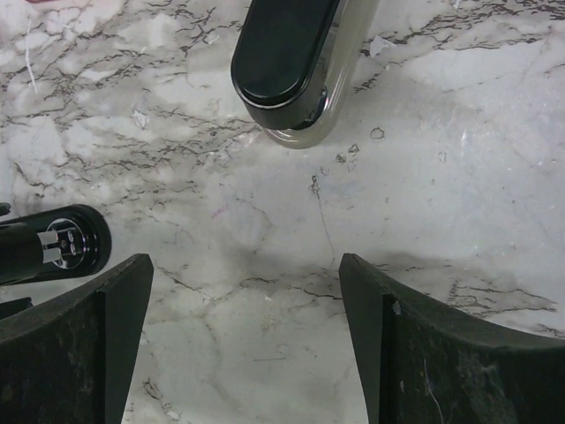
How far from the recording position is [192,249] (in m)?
0.199

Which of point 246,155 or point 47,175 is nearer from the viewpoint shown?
point 246,155

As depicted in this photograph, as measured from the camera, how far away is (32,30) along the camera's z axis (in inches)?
8.25

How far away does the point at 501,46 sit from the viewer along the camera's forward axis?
0.157 m

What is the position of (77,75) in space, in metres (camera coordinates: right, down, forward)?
(-0.114, -0.076, 0.205)

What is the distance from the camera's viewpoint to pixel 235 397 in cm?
20.2

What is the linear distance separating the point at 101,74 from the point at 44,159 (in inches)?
2.46

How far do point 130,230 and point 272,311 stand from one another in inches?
3.53

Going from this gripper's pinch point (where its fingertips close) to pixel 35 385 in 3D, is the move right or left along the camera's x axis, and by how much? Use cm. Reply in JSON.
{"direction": "left", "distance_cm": 3.3}

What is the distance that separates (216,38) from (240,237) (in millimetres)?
98

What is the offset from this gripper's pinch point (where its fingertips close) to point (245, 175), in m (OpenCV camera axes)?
(-0.004, -0.038, 0.039)

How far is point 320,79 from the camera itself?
12.9 cm

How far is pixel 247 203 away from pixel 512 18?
5.27 inches

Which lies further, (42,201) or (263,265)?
(42,201)

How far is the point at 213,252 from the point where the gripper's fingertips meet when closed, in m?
0.052

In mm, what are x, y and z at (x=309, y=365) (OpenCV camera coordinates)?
(13, 76, 190)

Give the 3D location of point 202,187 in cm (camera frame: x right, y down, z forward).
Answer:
(-4.1, -1.2, 19.4)

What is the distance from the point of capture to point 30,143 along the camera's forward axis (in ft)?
0.715

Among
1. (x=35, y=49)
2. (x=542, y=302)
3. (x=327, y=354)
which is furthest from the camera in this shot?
(x=35, y=49)

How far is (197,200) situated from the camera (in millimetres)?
195

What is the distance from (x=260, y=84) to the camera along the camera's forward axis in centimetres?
11.9

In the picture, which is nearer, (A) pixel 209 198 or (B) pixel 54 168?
(A) pixel 209 198

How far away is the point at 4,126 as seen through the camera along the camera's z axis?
22.1cm

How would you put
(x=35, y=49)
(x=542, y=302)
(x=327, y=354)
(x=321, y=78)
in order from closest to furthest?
(x=321, y=78) < (x=542, y=302) < (x=327, y=354) < (x=35, y=49)

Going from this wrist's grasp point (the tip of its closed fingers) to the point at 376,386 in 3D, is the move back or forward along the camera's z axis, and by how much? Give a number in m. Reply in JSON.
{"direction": "back", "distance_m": 0.043}

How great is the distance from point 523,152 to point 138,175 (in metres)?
0.180

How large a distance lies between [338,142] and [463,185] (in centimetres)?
5.6
